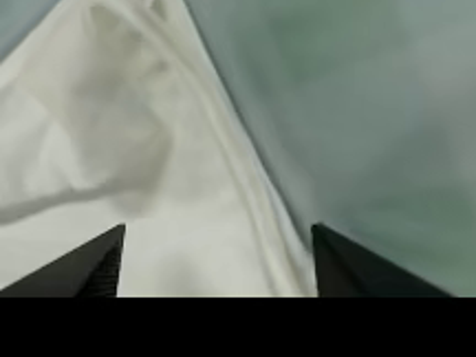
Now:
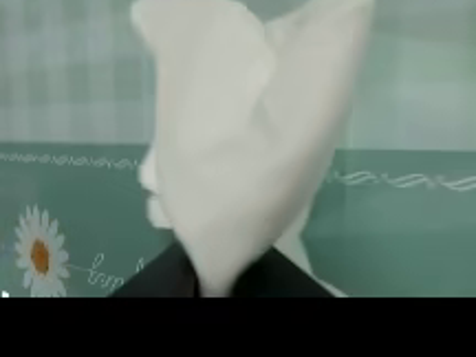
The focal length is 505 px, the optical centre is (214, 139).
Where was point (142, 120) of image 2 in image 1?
out of view
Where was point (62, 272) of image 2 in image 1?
out of view
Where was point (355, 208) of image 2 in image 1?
out of view
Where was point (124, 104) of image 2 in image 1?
out of view
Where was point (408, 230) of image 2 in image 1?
out of view
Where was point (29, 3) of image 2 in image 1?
out of view
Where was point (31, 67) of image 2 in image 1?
out of view
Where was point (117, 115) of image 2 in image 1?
out of view
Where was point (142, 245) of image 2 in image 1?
out of view
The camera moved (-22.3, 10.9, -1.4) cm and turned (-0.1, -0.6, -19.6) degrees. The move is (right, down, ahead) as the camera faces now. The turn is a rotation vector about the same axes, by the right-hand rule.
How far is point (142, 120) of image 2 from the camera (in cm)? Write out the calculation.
Same point in image 1: out of view, so can't triangulate
Depth ≈ 46.7 cm
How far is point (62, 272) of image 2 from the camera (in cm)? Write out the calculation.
Same point in image 1: out of view, so can't triangulate
Depth ≈ 57.8 cm
